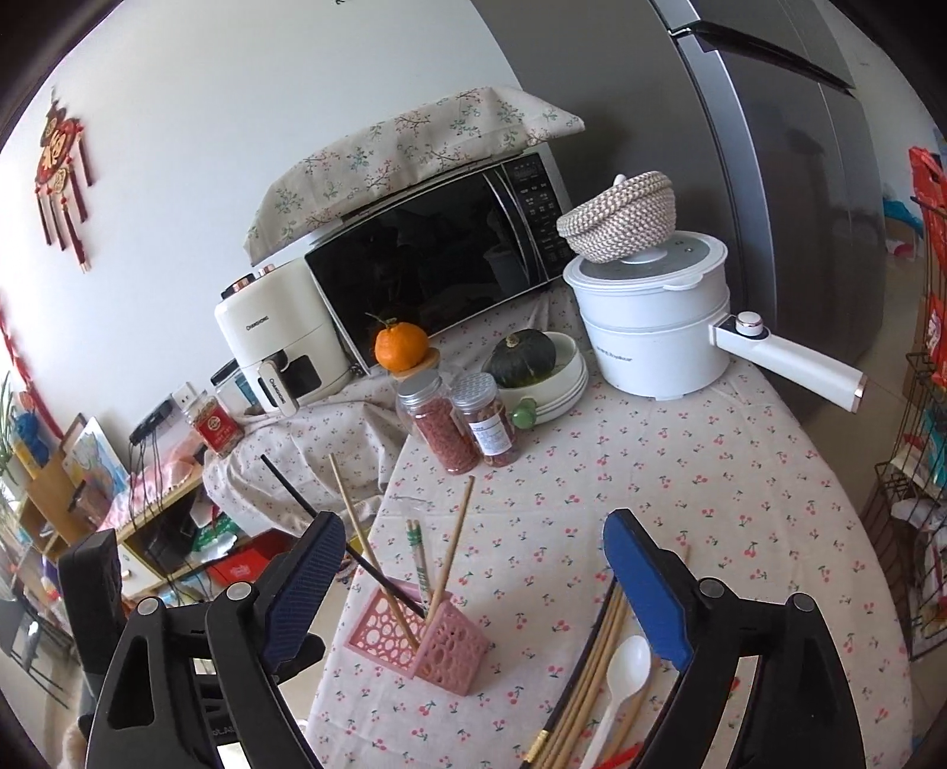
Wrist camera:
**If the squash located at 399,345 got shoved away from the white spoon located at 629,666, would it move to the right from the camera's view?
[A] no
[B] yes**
[A] no

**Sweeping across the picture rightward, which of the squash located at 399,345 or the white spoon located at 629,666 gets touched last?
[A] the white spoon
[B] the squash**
[A] the white spoon

